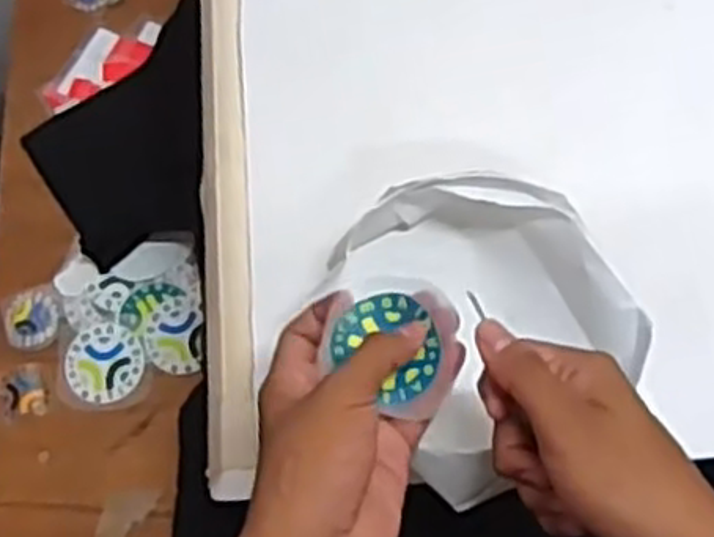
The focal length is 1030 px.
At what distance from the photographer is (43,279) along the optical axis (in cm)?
82.6

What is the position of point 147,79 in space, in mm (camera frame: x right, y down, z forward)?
(-177, -160, 873)

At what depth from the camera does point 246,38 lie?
2.285 feet

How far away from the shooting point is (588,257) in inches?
23.45

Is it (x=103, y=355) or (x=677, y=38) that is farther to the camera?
(x=103, y=355)

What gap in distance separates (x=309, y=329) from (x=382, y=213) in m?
0.11

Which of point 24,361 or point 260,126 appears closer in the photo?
point 260,126

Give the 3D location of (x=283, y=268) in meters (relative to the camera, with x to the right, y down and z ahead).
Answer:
(-0.046, 0.000, 0.657)

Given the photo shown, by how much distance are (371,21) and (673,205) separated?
0.24m

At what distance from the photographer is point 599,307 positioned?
0.60 meters

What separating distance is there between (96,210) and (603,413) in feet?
1.64

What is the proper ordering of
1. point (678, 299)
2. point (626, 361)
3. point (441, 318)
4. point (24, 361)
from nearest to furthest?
point (441, 318)
point (626, 361)
point (678, 299)
point (24, 361)

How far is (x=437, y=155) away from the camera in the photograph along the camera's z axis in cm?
68.5

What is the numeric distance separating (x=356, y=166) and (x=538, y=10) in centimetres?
17.1

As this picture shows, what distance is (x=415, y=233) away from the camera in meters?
0.64

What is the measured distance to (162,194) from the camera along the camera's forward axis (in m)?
0.83

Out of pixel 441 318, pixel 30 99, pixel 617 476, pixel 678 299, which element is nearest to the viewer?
pixel 617 476

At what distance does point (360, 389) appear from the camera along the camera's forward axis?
0.49 metres

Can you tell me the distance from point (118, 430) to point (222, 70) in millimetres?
286

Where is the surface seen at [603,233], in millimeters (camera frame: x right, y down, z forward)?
(164, -23, 675)

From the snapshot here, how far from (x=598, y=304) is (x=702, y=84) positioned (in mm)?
186

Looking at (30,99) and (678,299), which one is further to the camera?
(30,99)

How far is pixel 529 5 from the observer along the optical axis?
703mm
